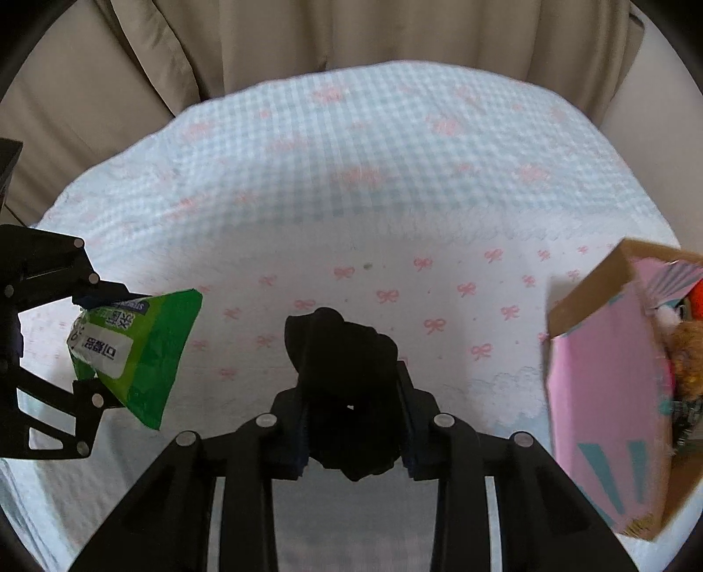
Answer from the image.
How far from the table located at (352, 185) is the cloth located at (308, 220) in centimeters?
5.7 cm.
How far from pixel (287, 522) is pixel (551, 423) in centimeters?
19.4 cm.
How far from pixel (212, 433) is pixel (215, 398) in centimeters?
2.7 cm.
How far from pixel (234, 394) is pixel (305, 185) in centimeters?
20.1 cm.
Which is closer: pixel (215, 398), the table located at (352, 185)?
Pixel (215, 398).
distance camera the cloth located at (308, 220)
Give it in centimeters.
23.1 cm.
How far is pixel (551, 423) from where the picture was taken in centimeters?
14.1 cm.
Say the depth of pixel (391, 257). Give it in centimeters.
20.9 cm.
